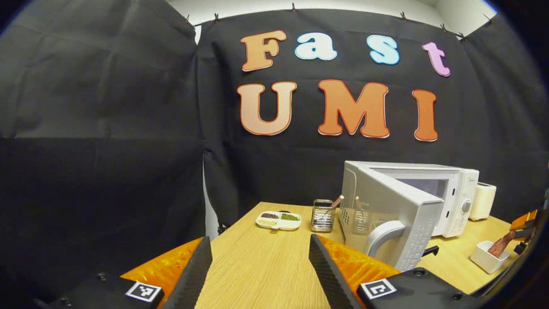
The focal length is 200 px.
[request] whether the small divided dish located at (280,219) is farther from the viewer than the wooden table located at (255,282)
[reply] yes
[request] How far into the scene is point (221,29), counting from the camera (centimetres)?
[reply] 108.6 cm
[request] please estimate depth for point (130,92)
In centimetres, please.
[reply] 59.1 cm
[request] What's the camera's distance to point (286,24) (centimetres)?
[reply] 100.1 cm
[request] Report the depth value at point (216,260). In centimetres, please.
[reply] 39.4 cm
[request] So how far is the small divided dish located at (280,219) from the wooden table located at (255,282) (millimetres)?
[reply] 376 mm
